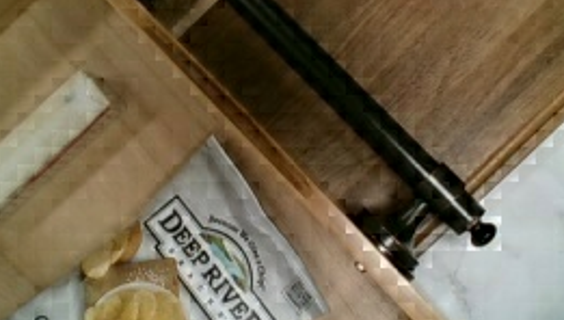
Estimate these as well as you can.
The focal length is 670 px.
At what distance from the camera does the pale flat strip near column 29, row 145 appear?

42.5 cm.

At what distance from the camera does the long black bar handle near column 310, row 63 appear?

38.2 cm.

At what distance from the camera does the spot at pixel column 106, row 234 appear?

45.1 cm.

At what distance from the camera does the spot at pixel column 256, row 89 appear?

45.9 cm.

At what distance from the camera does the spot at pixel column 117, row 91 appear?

45.5 cm.

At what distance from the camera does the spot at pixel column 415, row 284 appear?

45.5 cm.

